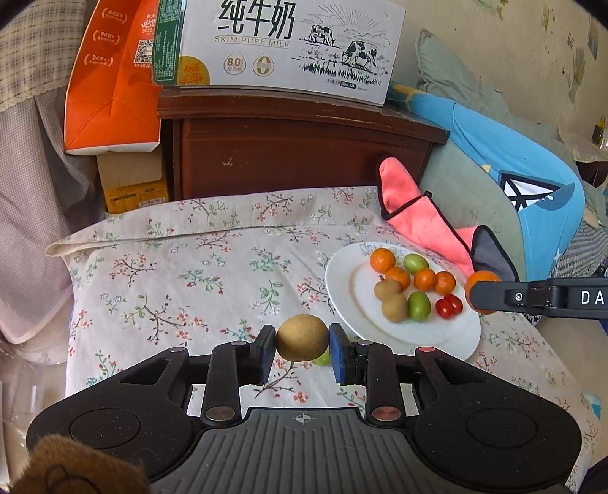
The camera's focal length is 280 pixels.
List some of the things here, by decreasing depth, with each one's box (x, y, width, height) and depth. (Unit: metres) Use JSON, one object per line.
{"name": "pink cloth", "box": [378, 157, 99, 120], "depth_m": 0.458}
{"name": "yellow cardboard box", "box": [97, 146, 72, 68], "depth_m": 0.421}
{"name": "green fruit", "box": [403, 253, 26, 22], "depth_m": 0.354}
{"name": "white milk carton box", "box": [153, 0, 252, 105], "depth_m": 0.347}
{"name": "brown wooden cabinet", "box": [158, 88, 290, 112], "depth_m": 0.341}
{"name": "white plate", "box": [326, 242, 155, 118], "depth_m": 0.326}
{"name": "red cherry tomato", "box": [443, 293, 20, 21], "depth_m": 0.309}
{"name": "red cherry tomato", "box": [435, 299, 19, 20], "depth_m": 0.302}
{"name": "green fruit", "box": [408, 291, 23, 30], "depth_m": 0.286}

